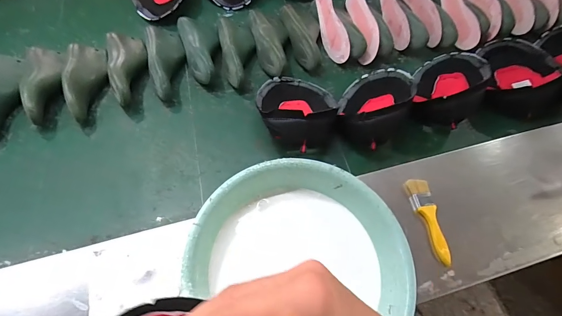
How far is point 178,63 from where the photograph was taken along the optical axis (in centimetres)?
74.0

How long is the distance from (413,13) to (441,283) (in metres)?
0.649

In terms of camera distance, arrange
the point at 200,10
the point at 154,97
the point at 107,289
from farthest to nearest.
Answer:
the point at 200,10 > the point at 154,97 > the point at 107,289

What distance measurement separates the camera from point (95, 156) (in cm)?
64.1

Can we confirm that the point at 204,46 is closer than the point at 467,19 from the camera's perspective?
Yes

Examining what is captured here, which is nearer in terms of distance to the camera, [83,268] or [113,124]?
[83,268]

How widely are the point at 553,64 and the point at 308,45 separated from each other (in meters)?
0.555

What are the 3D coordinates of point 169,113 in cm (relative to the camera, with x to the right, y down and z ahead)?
(-25.2, -10.0, 69.8)

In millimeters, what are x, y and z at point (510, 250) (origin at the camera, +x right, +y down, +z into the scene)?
(410, 164, 582)

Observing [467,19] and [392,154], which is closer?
[392,154]

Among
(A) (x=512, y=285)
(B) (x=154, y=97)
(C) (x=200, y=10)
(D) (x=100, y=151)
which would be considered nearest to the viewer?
(D) (x=100, y=151)

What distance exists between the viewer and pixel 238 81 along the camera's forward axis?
702mm

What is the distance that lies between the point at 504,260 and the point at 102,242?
0.707m

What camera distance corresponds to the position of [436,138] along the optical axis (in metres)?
0.699

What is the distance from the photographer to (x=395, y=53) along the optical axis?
82.7cm

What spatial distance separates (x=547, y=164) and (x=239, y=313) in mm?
771

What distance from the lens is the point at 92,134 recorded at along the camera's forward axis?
2.197 feet

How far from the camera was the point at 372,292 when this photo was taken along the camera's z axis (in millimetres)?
488

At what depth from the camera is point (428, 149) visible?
693mm

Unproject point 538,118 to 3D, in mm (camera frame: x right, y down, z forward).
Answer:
(594, -92, 737)

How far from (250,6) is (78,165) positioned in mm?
600

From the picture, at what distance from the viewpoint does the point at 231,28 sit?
770 mm

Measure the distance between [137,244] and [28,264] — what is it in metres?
0.169
